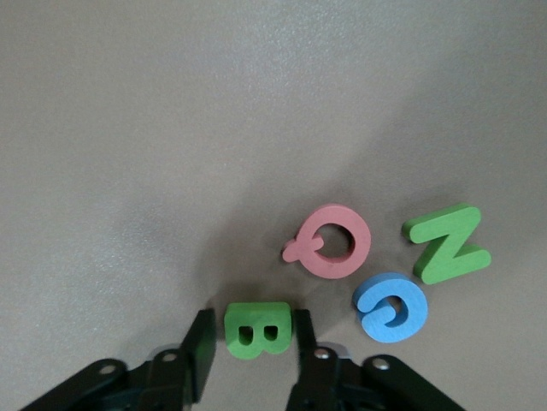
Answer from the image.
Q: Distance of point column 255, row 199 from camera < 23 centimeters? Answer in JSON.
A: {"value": true}
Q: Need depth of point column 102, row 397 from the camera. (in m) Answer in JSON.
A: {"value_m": 0.099}
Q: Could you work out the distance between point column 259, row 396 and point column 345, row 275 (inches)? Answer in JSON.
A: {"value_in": 3.2}
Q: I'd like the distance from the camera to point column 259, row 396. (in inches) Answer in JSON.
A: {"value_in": 6.6}
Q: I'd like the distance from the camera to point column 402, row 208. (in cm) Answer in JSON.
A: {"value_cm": 15.1}
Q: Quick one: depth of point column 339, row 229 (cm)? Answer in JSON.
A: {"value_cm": 15.2}
